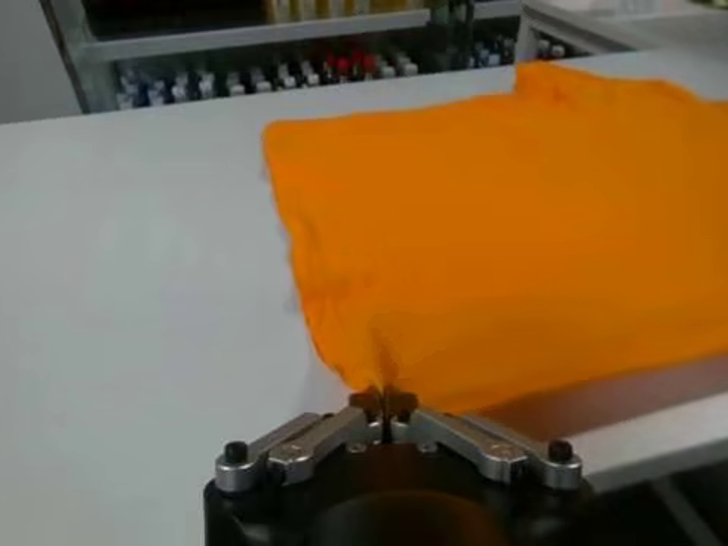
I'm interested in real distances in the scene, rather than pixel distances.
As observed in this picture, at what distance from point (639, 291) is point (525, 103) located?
34.1 cm

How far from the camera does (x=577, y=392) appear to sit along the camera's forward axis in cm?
28.8

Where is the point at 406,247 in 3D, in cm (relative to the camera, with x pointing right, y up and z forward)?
(3.4, 2.0, 38.6)

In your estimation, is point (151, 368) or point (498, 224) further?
point (498, 224)

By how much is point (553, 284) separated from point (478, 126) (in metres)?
0.27

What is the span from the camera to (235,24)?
1.21m

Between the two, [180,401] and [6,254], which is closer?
[180,401]

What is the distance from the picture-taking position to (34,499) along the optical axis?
242mm

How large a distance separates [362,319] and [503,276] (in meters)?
0.11

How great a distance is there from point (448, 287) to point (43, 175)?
1.458ft

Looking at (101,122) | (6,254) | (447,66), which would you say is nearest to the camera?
(6,254)

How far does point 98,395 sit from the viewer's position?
0.29 m

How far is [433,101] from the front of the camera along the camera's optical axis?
2.077 feet

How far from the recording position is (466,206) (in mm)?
431

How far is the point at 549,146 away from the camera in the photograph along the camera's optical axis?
52.0 centimetres

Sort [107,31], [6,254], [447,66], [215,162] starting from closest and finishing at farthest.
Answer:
[6,254], [215,162], [107,31], [447,66]

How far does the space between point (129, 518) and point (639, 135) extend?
1.885ft

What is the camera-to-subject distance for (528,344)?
303mm

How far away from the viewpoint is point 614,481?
25.6 centimetres

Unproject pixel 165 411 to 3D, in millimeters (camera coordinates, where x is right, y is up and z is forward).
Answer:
(-117, -81, 282)

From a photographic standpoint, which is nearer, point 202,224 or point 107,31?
point 202,224

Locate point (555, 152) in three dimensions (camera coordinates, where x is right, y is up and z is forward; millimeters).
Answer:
(197, 124, 508)

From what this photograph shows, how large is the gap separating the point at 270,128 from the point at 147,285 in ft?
0.87
